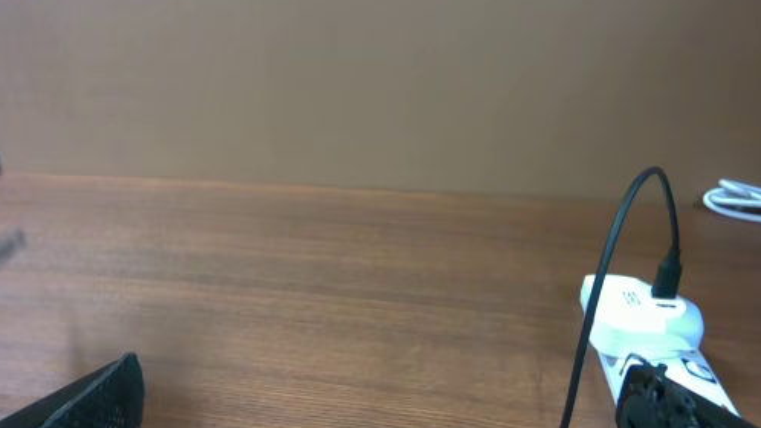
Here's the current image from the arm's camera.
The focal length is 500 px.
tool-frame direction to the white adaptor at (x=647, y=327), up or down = down
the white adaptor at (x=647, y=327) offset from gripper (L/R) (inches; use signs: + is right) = 6.7
